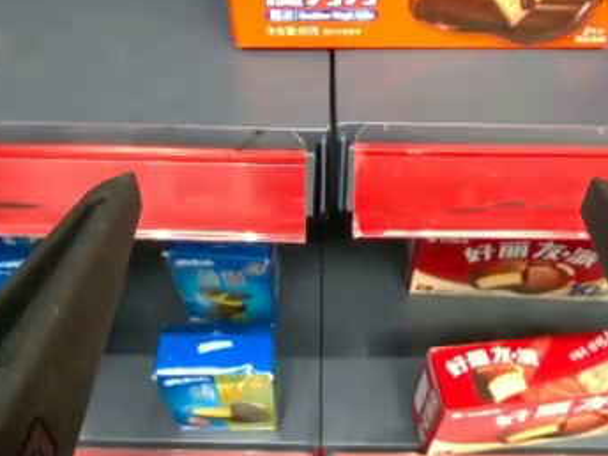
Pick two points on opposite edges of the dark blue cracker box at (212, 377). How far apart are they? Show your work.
Actual size ≈ 9.8 cm
Opposite edges: (154, 379), (273, 376)
Apparent size = √((273 − 154)² + (379 − 376)²) = 119 px
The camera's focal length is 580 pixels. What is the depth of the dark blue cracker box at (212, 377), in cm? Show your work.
Depth = focal length × actual size / apparent size = 580 × 9.8 / 119 = 47.8 cm
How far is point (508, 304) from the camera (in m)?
0.666
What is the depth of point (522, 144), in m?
0.243
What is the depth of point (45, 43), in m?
0.274
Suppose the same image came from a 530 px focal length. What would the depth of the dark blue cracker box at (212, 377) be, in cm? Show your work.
Depth = focal length × actual size / apparent size = 530 × 9.8 / 119 = 43.6 cm
